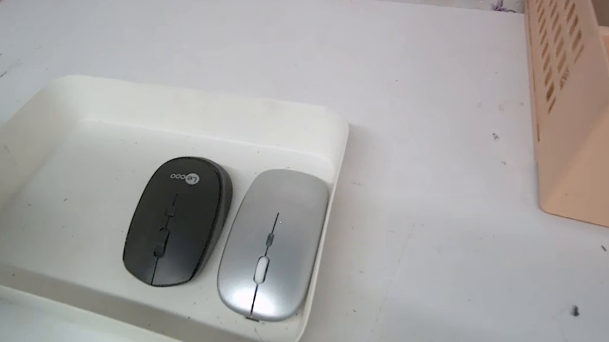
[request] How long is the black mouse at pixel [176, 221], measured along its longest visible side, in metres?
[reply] That's around 0.088 m.
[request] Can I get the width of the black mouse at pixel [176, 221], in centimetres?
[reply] Around 5.8 cm across.
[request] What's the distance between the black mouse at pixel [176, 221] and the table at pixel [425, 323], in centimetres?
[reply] About 16.2 cm apart.
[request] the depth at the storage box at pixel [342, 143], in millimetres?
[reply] It's 293 mm away.
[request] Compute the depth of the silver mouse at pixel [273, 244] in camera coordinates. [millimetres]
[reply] Roughly 247 mm.
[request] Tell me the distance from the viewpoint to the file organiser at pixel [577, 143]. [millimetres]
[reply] Roughly 232 mm from the viewpoint.
